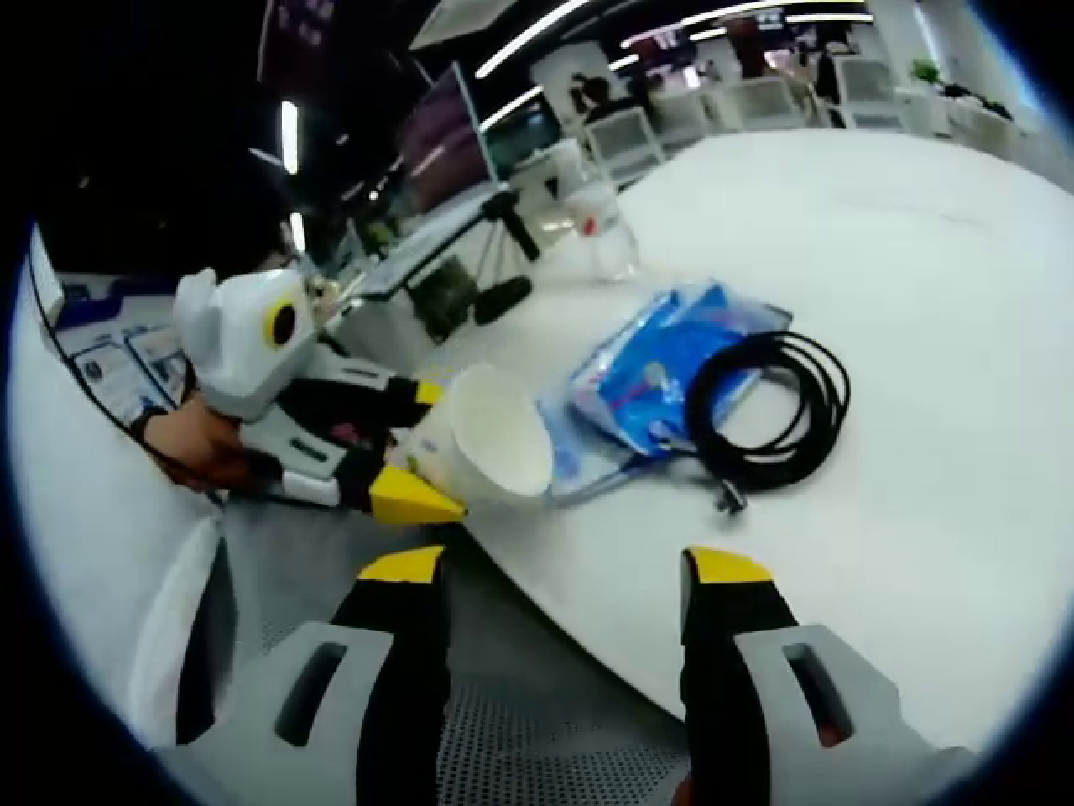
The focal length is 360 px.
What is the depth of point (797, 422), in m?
0.169
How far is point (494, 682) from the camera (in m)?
0.156
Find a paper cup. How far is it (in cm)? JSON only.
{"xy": [482, 444], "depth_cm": 16.3}
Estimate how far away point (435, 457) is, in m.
0.161
